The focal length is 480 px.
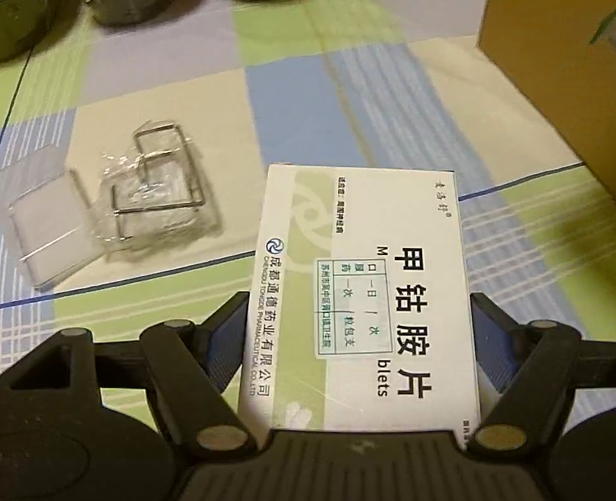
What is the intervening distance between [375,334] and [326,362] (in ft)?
0.055

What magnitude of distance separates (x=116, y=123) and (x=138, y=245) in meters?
0.118

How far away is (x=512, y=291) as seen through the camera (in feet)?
0.840

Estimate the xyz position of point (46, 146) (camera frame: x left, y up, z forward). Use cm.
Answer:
(20.7, 7.4, 32.6)

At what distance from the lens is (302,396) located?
5.16 inches

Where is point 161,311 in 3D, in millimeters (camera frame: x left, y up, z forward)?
(82, -35, 257)

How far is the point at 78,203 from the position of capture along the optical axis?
29.7 cm

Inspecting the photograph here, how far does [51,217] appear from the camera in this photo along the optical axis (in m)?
0.290

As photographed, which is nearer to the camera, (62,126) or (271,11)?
(62,126)

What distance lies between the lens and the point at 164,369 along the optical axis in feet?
0.280

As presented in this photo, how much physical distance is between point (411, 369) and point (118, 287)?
0.192 meters

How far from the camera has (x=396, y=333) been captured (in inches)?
5.46

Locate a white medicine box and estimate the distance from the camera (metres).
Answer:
(366,291), 0.146 metres

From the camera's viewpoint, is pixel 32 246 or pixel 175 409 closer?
pixel 175 409

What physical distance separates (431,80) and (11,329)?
0.357 m

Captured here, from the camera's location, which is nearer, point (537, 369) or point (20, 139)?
point (537, 369)

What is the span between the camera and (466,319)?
0.139 meters

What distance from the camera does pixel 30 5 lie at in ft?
1.177

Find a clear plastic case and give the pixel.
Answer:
(46, 227)
